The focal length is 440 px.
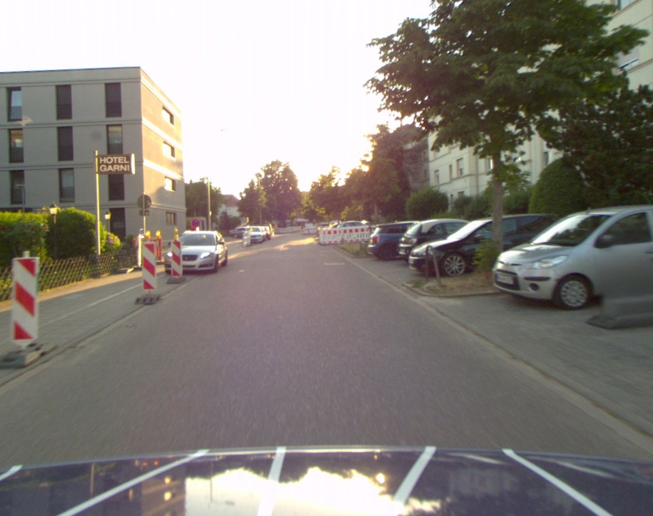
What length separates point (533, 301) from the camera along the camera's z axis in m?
7.29

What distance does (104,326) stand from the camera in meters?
7.53

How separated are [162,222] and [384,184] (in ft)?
62.9

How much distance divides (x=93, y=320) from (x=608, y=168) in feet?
63.1

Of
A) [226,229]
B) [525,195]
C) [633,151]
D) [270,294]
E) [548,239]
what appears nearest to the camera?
[548,239]

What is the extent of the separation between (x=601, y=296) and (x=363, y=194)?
52.9 feet

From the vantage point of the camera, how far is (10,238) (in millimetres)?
13084

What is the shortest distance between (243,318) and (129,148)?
25.7m

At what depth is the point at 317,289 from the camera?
11.4m

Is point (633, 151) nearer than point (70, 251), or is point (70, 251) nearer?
point (70, 251)

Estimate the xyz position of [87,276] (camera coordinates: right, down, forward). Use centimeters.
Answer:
(-783, 60, 1365)

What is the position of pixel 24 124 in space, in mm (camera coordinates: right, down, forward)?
(-20923, -9192, 27791)

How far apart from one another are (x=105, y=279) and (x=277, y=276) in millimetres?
5678

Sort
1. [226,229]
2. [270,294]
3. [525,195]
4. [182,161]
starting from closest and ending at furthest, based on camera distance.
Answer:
[270,294] < [525,195] < [182,161] < [226,229]

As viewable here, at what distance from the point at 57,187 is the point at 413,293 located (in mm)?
28136

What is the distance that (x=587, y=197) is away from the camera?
59.3ft

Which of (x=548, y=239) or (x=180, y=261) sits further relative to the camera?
(x=180, y=261)

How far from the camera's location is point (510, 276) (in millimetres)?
7635

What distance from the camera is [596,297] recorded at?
7.19m

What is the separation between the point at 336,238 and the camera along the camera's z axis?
34.1 meters

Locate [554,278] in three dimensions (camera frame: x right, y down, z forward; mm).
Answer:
(3372, 280, 7099)

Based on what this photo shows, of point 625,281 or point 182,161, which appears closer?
point 625,281

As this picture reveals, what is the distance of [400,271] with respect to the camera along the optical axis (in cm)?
1443
